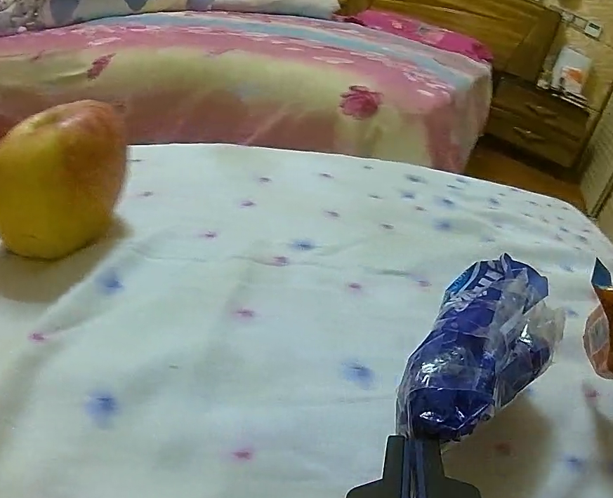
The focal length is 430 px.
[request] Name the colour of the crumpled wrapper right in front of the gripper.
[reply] Dark blue
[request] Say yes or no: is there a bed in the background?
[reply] Yes, there is a bed.
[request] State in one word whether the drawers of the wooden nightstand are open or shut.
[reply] Shut
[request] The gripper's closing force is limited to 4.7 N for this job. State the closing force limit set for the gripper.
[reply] The gripper's closing force limit is 4.7 N.
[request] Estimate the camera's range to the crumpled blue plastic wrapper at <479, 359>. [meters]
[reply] 0.115
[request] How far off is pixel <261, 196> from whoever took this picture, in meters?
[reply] 0.307
